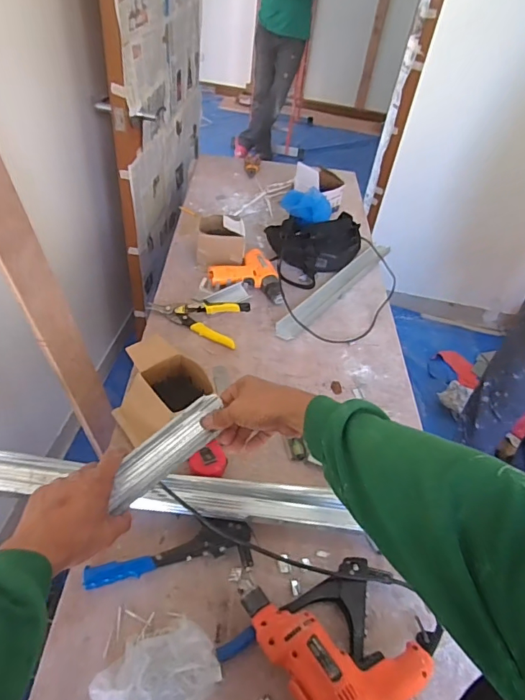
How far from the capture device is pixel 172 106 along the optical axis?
4.818 ft

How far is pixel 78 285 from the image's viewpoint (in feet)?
4.69

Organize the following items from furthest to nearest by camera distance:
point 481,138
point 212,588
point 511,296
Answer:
1. point 511,296
2. point 481,138
3. point 212,588

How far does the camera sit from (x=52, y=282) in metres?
0.85

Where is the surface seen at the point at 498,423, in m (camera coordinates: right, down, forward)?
(0.670, 0.209, 1.319)

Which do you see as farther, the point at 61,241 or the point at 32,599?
the point at 61,241

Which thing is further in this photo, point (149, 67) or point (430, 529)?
point (149, 67)

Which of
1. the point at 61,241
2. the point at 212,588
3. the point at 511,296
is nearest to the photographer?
the point at 212,588

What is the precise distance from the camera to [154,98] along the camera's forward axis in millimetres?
1254

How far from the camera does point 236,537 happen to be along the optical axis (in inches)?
27.29

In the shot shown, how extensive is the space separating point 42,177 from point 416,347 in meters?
1.68

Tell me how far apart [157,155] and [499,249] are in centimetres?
147.1

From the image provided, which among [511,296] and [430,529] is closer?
[430,529]

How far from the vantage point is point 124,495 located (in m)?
0.55

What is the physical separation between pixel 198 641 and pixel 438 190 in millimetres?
1994

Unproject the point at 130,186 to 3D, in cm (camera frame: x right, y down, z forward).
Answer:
(-35.8, -44.3, 125.2)

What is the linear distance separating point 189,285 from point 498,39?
1.40 meters

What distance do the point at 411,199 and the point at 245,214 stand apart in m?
1.05

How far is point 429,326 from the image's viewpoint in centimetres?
224.4

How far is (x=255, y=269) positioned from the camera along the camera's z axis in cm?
115.9

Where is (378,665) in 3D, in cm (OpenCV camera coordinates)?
(14.7, 39.9, 58.1)

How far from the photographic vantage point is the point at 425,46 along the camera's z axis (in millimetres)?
1532

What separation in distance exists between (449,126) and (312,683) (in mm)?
1989
